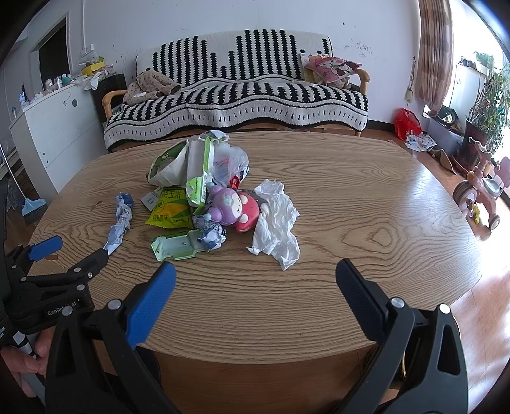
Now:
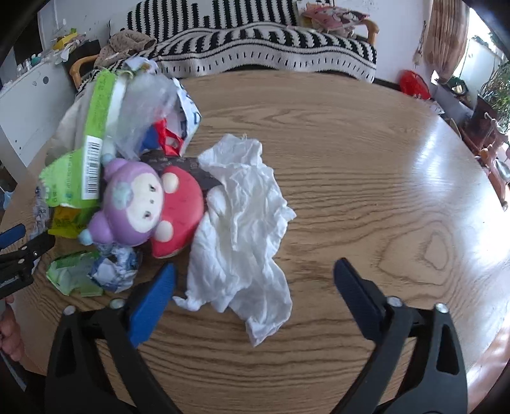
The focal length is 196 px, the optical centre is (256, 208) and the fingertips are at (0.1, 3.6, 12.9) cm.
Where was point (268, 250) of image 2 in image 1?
[288, 227]
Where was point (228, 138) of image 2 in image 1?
[266, 181]
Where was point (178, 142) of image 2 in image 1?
[237, 181]
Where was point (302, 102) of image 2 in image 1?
[305, 158]
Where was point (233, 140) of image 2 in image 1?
[269, 182]
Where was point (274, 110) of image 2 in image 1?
[286, 164]
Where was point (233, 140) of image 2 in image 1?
[269, 183]
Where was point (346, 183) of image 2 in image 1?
[327, 204]
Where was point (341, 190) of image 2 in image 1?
[323, 207]
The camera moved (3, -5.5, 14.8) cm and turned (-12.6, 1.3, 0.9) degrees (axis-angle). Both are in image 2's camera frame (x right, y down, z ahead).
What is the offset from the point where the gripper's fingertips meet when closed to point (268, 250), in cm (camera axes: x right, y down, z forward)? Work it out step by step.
Same point in image 1: (288, 227)
Lens distortion: small
With the camera's turn undone = (288, 227) rotated by (12.6, -1.3, -0.9) degrees = (283, 183)
Shift in y = 183 − 250 = -67 px
Pixels from centre = 183 − 208 = -25 px
Depth = (focal length × move down − pixels from centre × move ahead) ÷ shift = (196 × (-5.5) − (-25) × 14.8) ÷ (-67) = (-1078 − (-370)) ÷ (-67) = -708 ÷ (-67) = 10.6 cm
Right of the camera = (x − centre x) × depth ÷ focal length = (268 − 256) × 10.6 ÷ 196 = 0.6 cm
Down from the camera = (y − centre y) × depth ÷ focal length = (250 − 208) × 10.6 ÷ 196 = 2.3 cm
From the fingertips = (right, down, depth) − fingertips = (0.6, 2.3, 10.6) − (0.1, 3.6, 12.9) = (0.5, -1.3, -2.3) cm
Would closing now pinch that exact spot? no
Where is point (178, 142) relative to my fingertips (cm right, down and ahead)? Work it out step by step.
Same point in image 1: (237, 181)
Lens distortion: too large to triangulate
Depth ≈ 15.6 cm
Right of the camera ≈ -6.9 cm
Down from the camera ≈ -5.9 cm
From the fingertips = (right, down, depth) − fingertips = (-6.9, -5.9, 15.6) − (0.1, 3.6, 12.9) = (-7.0, -9.5, 2.7) cm
Would closing now pinch that exact spot? no
